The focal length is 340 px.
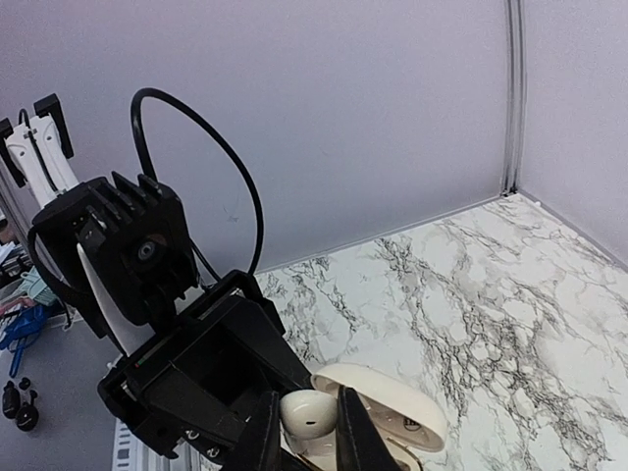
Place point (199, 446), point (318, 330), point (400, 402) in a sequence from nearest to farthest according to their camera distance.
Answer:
point (400, 402)
point (199, 446)
point (318, 330)

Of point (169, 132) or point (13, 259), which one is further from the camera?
point (13, 259)

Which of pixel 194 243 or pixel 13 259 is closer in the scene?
pixel 194 243

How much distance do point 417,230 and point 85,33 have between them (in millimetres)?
668

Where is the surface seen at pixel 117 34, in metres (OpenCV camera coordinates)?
(-0.288, -0.303, 0.400)

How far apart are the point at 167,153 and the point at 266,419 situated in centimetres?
52.4

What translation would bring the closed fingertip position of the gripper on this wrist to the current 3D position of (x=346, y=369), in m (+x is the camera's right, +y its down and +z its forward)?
(0.013, -0.004, 0.018)

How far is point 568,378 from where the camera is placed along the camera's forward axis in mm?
301

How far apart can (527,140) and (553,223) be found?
0.665ft

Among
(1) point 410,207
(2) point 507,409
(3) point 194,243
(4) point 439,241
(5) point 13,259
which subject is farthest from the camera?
(5) point 13,259

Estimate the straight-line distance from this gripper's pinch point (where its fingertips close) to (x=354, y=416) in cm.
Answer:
2.2

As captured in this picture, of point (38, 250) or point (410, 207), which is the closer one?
point (38, 250)

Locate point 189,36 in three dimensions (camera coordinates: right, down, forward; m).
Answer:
(-0.176, -0.298, 0.435)

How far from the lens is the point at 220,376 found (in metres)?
0.154

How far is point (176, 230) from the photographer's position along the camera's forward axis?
0.108 metres

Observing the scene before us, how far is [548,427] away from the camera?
0.866 feet

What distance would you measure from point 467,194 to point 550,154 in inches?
8.62

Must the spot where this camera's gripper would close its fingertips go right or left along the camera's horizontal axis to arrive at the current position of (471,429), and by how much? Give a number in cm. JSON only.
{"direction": "right", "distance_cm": 17.8}

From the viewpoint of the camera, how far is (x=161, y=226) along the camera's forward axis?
102mm

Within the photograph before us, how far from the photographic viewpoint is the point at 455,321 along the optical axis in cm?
42.4

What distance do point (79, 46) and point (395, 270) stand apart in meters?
0.625

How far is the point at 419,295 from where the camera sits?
47.8 cm

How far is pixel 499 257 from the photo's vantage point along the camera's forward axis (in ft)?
1.660

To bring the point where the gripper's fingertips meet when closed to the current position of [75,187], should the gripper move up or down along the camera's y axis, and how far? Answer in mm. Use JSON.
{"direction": "up", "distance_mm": 82}

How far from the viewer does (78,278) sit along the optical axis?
0.171m

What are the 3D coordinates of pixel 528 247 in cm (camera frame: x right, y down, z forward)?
(39.1, 2.5, 50.7)

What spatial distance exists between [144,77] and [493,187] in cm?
76.7
